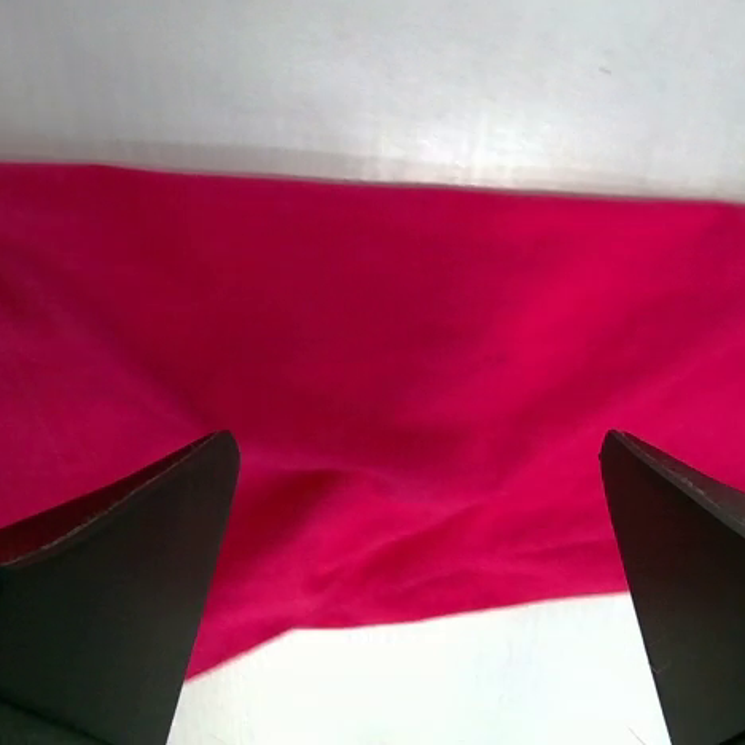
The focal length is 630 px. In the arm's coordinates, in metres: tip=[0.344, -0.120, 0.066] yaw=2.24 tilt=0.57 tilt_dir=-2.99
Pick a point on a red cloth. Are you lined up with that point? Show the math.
Red cloth: at (417, 358)
Spot straight below the gripper: (359, 367)
Offset right in the image: about 0.018 m
Offset up in the image: about 0.001 m
Image right, in the arm's axes = (cos(yaw), sin(yaw)) = (cos(2.24), sin(2.24)) = (-0.620, 0.784)
Image up, in the arm's axes = (-sin(yaw), cos(yaw)) = (-0.784, -0.620)
Move = offset right * image right + offset up * image up = 0.018 * (-0.620, 0.784) + 0.001 * (-0.784, -0.620) = (-0.012, 0.013) m
Target = tip + move = (0.344, -0.120) + (-0.012, 0.013) = (0.332, -0.107) m
Distance to move = sqrt((-0.012)^2 + 0.013^2) = 0.018 m
Lined up (within 0.02 m)? 0.018 < 0.02, so yes
